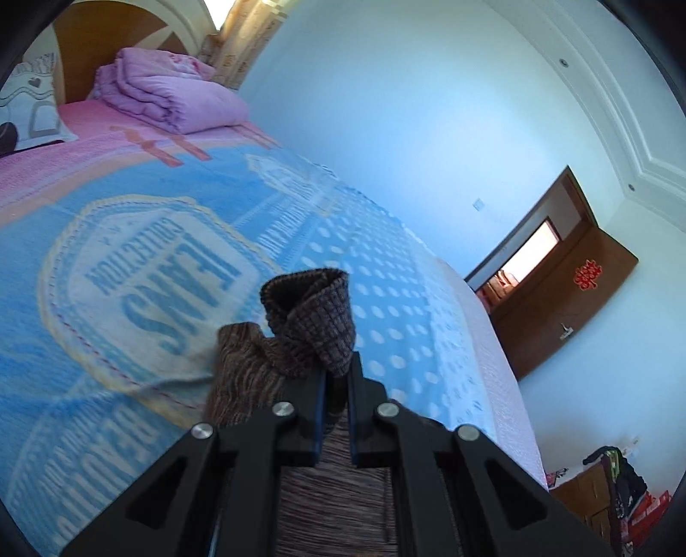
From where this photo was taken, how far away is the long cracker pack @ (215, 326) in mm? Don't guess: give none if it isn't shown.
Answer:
none
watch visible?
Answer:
no
